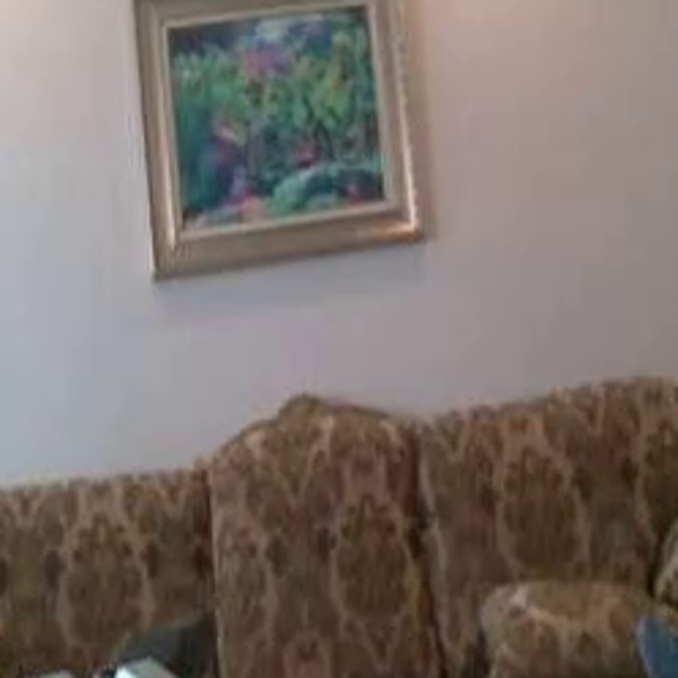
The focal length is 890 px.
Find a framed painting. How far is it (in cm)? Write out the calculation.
Position in the image: (276, 115)
Endpoints: (144, 133), (407, 104)
Apparent size = √((407 − 144)² + (133 − 104)²) = 265 px
True size ≈ 76.9 cm
Distance = focal length × true size / apparent size = 890 × 76.9 / 265 = 258.3 cm
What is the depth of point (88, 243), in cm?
252.7
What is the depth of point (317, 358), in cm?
253.7
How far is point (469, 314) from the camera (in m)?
2.573
